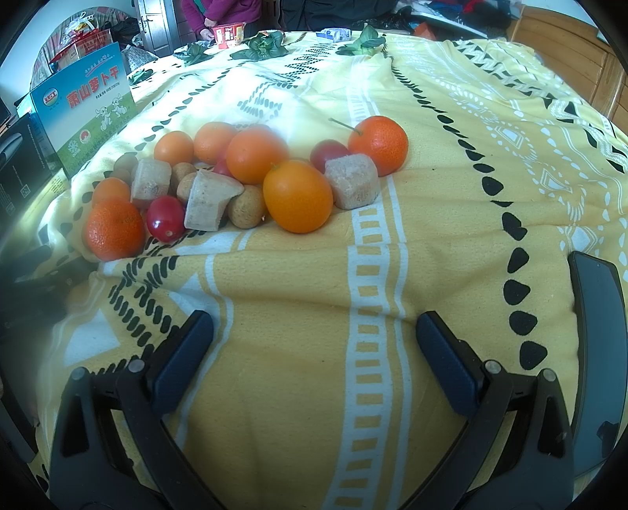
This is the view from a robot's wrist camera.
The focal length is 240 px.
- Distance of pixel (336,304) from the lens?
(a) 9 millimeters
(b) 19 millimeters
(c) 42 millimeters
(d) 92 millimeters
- (d) 92 millimeters
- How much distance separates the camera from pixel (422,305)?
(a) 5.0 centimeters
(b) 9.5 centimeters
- (b) 9.5 centimeters
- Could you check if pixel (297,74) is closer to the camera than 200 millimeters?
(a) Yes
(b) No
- (b) No
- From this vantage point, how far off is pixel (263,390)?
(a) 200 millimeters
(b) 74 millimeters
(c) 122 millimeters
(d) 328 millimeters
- (b) 74 millimeters
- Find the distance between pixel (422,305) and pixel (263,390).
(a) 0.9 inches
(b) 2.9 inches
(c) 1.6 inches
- (b) 2.9 inches
